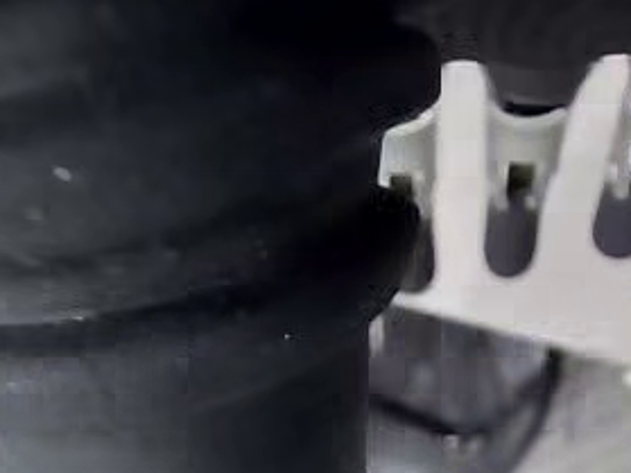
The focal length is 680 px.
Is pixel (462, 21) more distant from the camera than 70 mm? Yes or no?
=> Yes.
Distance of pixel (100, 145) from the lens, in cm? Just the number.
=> 5.0
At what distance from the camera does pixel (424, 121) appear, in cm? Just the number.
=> 14.9
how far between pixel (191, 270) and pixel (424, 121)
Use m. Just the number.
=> 0.102
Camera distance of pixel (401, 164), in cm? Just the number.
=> 16.1
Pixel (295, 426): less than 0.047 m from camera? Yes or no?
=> No.
